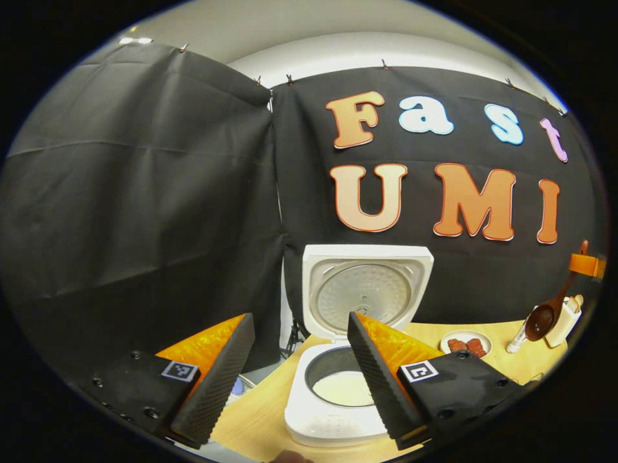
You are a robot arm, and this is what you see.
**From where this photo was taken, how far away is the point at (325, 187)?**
97.7 cm

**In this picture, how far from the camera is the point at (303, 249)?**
108.0 cm

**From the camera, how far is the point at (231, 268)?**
77.9 cm

